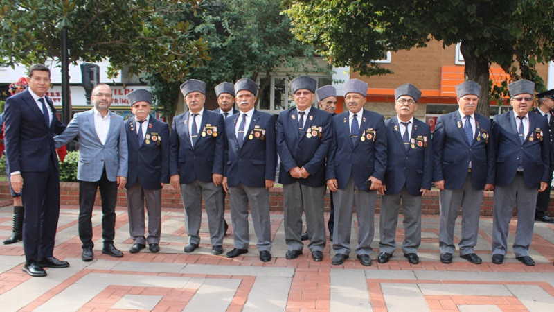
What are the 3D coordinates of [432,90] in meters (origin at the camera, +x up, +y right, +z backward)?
(2.67, 6.34, -19.23)

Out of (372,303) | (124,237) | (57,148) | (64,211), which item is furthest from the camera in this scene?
(64,211)

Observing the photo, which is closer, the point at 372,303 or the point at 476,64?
the point at 372,303

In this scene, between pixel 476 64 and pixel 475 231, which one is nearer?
pixel 475 231

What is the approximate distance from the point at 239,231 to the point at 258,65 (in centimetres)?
1280

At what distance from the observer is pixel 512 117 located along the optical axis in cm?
558

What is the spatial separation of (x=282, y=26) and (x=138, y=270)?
13891 millimetres

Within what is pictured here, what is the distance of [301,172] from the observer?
538cm

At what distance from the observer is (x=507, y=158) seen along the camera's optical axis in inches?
217

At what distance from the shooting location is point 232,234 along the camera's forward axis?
6871 millimetres

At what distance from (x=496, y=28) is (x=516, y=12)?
2.09 feet

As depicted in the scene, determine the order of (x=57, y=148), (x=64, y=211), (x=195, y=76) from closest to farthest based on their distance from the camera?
(x=57, y=148) → (x=64, y=211) → (x=195, y=76)

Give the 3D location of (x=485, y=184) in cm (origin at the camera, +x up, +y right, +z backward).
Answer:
(-33, 246, -558)

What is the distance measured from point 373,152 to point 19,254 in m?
4.33

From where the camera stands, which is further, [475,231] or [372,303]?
[475,231]

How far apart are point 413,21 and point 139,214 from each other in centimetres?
528

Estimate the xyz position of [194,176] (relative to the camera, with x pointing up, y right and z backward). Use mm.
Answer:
(-252, -1022, -5824)

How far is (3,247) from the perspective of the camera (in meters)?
5.89

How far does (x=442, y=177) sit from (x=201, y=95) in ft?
10.1

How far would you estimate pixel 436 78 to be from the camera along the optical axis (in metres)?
19.2

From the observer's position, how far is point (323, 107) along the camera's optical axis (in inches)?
259

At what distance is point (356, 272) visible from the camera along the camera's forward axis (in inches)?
200

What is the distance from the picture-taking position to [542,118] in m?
5.55
